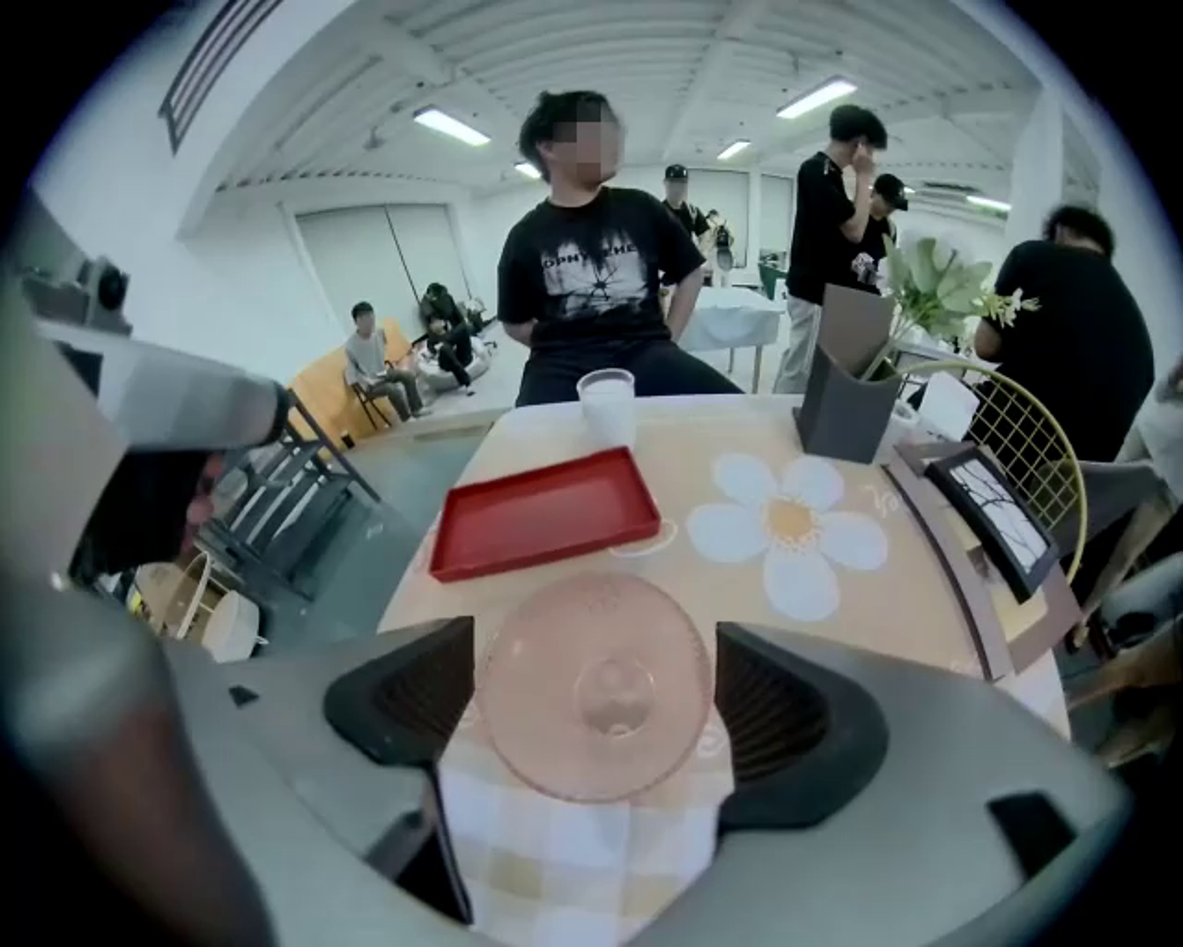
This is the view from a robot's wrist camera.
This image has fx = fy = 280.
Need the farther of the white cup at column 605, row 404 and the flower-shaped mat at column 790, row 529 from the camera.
The white cup.

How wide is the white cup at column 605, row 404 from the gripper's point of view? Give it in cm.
About 4.9 centimeters.

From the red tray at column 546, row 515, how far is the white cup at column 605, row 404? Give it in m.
About 0.116 meters.

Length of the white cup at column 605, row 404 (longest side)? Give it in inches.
About 3.2 inches.

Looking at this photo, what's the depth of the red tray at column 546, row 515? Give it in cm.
About 25.1 centimeters.

